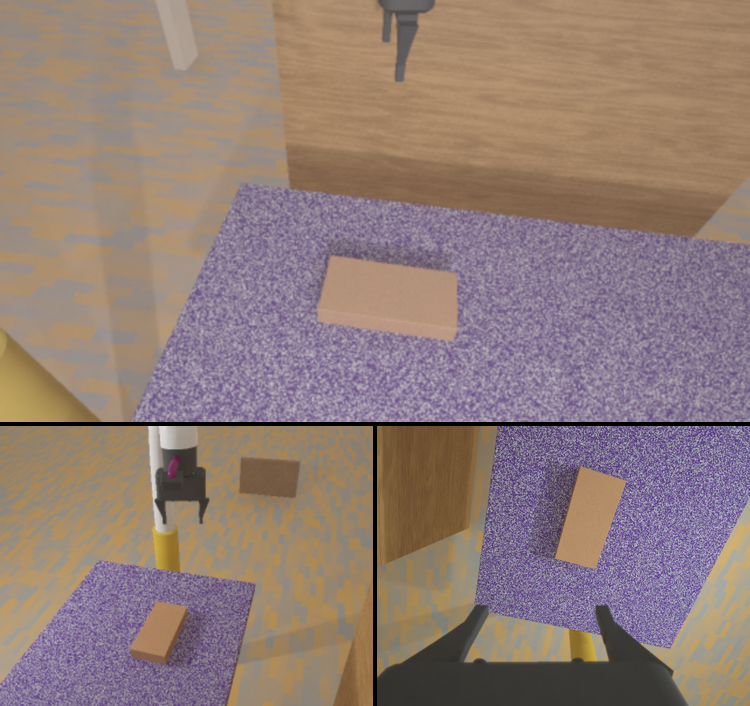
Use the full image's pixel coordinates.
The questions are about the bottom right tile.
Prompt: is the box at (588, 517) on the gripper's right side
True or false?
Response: true

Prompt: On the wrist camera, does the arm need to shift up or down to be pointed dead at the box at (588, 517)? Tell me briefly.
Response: Move up in the image.

